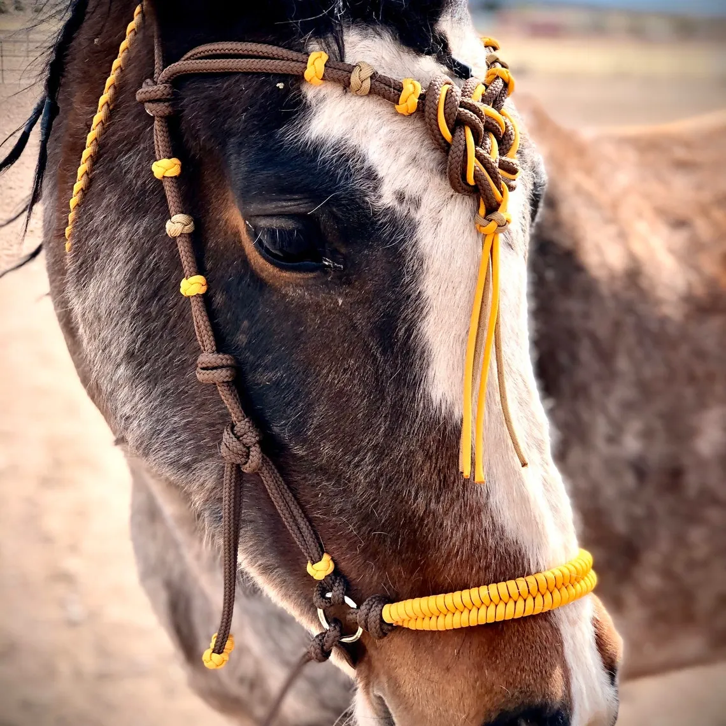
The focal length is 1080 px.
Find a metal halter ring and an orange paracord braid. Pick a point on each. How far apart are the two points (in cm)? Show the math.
Metal halter ring: pixel (327, 626), depth ≈ 70.2 cm
Orange paracord braid: pixel (100, 123), depth ≈ 72.0 cm
Difference in the image plane ≈ 36.2 cm
Depth difference = 72.0 − 70.2 = 1.8 cm
Distance = √(difference in the image plane² + depth difference²) = √(36.2² + 1.8²) = 36.2 cm
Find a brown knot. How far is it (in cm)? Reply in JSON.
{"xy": [481, 136], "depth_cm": 64.6}
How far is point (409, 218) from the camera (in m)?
0.635
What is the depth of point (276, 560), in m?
0.716
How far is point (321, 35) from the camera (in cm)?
65.4
